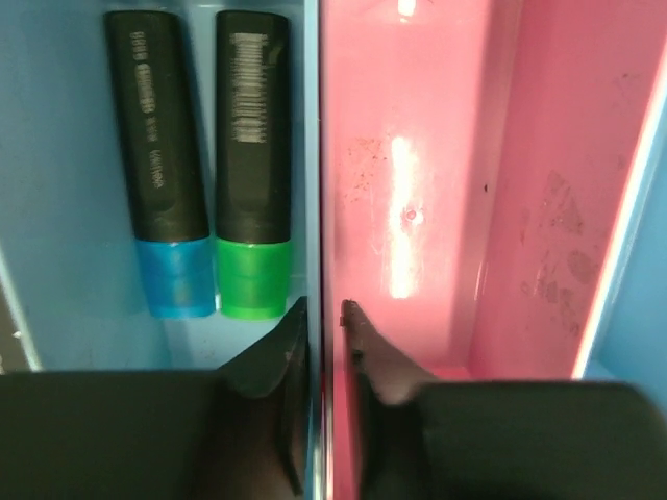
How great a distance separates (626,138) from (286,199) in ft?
0.334

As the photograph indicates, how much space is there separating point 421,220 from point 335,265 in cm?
4.1

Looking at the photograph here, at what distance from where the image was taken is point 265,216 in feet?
0.477

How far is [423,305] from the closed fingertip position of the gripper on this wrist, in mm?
56

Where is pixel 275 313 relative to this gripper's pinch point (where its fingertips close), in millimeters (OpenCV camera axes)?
(-22, 4, 12)

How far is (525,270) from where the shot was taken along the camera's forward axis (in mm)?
143

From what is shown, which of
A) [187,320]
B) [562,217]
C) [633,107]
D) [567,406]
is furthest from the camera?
[187,320]

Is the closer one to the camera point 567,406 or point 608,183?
point 567,406

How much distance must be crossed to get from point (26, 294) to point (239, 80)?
86 millimetres

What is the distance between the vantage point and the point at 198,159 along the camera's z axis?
0.146 meters

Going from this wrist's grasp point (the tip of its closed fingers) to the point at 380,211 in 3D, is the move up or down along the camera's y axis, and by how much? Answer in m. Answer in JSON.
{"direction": "up", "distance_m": 0.036}

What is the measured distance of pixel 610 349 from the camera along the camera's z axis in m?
0.198

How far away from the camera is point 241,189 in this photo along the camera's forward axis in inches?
5.58

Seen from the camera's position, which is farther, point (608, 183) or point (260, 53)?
point (260, 53)

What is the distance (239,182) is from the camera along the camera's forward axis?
0.141m

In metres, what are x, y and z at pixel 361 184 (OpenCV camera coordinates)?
(0.010, -0.027, 0.162)

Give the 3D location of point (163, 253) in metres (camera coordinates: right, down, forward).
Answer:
(-0.063, 0.000, 0.149)

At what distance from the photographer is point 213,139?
14.8 cm

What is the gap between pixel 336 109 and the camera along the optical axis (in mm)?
145

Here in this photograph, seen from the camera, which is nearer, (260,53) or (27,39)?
(27,39)

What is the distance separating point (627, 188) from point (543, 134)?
0.133 ft

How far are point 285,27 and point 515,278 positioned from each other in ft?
0.389

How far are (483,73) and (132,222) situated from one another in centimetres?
14.1

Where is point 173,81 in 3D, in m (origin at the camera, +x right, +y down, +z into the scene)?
(-0.054, -0.057, 0.134)

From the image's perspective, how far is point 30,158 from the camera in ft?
0.320

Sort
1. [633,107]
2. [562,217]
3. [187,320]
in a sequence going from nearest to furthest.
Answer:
[633,107] < [562,217] < [187,320]

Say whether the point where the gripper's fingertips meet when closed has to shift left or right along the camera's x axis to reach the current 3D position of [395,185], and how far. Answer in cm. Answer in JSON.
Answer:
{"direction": "right", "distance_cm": 2.6}
